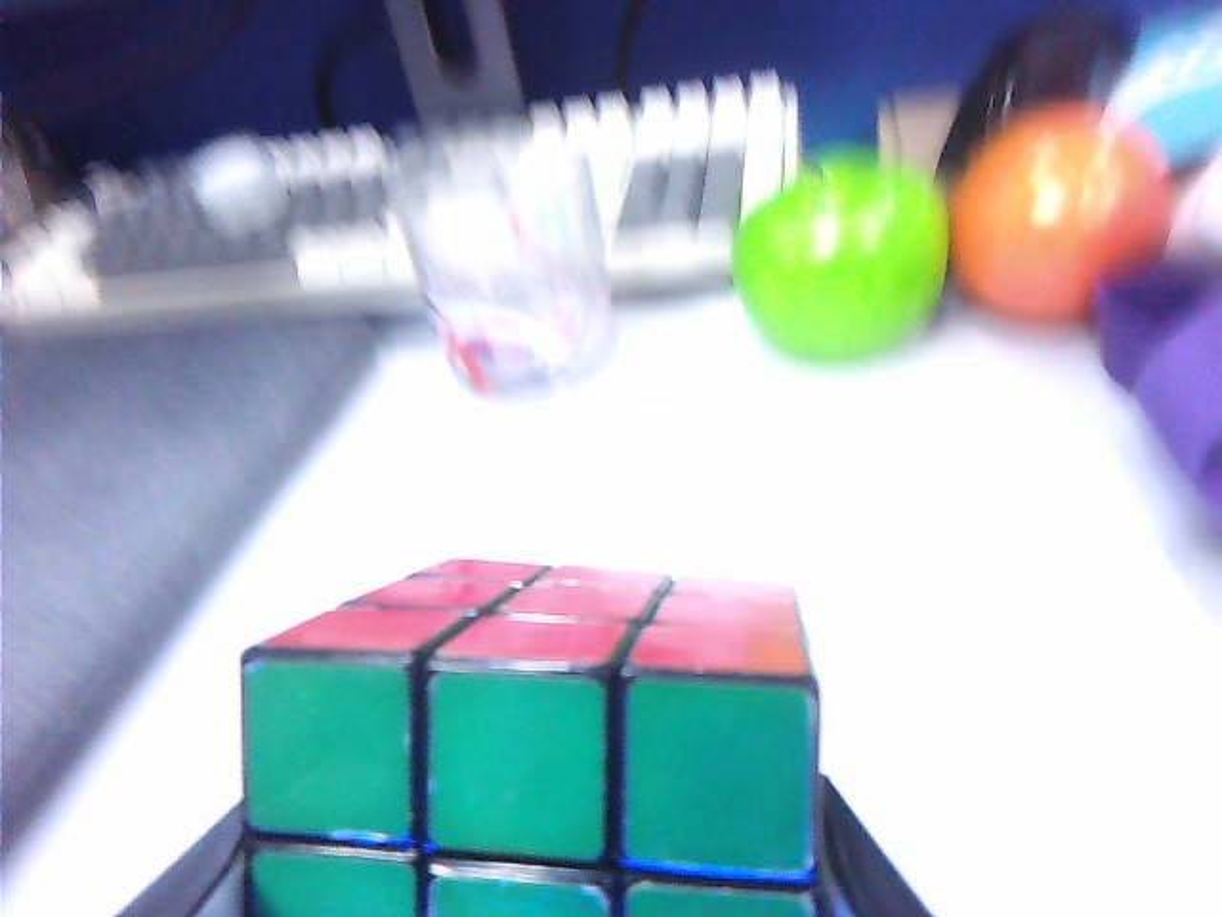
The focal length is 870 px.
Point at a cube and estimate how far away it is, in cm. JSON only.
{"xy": [520, 686], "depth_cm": 8.3}
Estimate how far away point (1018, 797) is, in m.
0.194
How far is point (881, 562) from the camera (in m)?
0.260
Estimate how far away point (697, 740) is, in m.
0.081
